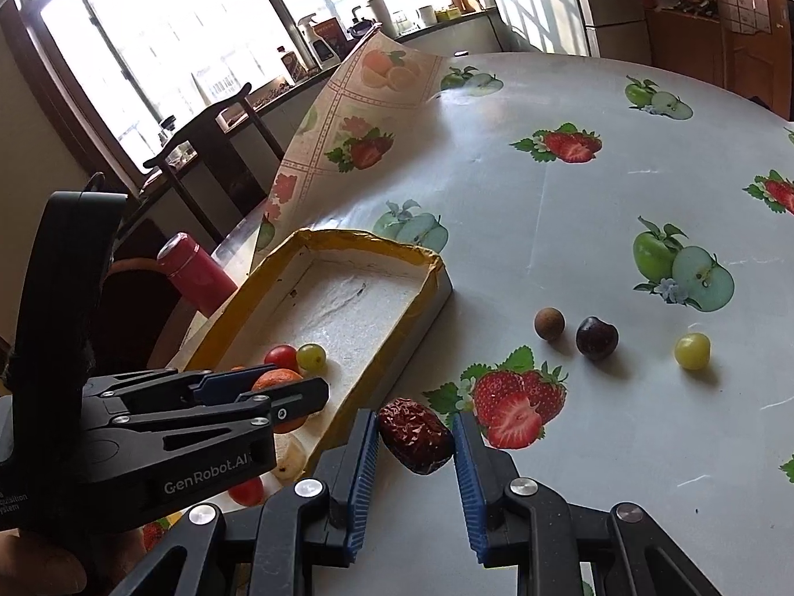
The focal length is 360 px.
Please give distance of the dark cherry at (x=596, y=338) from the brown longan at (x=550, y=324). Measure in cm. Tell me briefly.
~3.5 cm
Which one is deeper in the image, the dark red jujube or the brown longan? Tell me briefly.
It would be the brown longan.
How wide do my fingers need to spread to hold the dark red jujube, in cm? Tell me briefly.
About 2.0 cm.
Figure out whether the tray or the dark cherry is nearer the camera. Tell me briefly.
The dark cherry is closer.
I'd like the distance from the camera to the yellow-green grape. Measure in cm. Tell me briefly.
Close to 17.5 cm.
